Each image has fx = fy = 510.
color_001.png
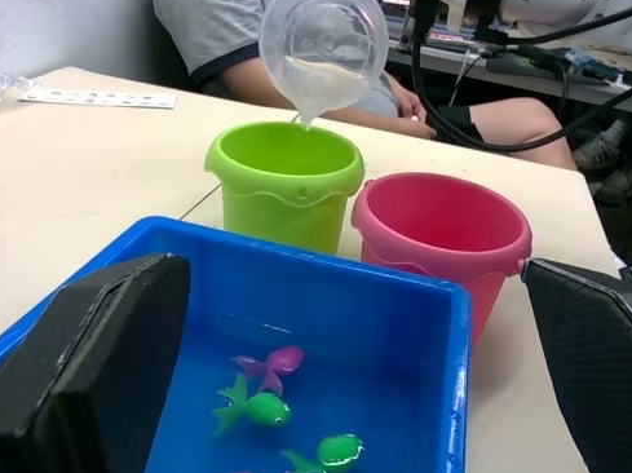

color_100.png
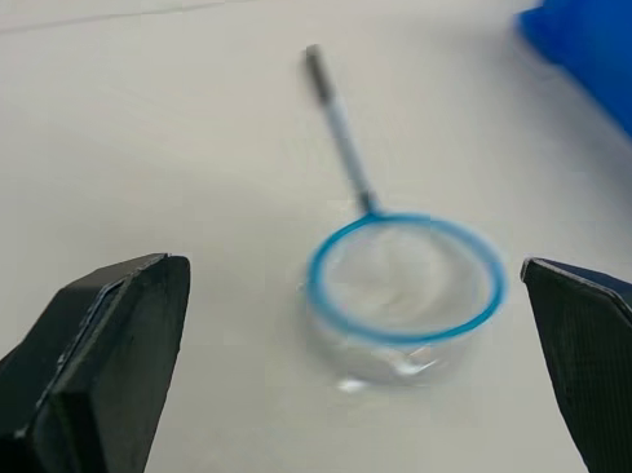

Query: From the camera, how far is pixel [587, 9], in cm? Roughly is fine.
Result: Around 25 cm.
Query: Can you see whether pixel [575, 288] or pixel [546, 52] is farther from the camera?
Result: Pixel [546, 52] is farther.
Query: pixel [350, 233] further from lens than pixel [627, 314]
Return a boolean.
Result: true
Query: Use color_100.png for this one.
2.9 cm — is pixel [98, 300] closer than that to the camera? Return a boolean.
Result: false
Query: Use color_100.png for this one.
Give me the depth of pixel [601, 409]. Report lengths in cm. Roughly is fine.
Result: About 7 cm.
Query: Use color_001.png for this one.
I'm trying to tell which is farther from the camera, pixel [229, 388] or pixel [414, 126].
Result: Probably pixel [414, 126].
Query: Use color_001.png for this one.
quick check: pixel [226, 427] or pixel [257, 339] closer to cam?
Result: Pixel [226, 427], by the look of it.
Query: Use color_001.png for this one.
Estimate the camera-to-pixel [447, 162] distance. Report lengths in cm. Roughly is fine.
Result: Pixel [447, 162] sits about 67 cm away.
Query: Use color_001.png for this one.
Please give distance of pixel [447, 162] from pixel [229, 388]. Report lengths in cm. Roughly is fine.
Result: Approximately 48 cm.
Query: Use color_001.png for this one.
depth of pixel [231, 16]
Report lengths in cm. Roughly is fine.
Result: Roughly 89 cm.
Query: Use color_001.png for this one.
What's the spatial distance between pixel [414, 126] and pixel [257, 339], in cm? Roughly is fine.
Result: Just about 71 cm.
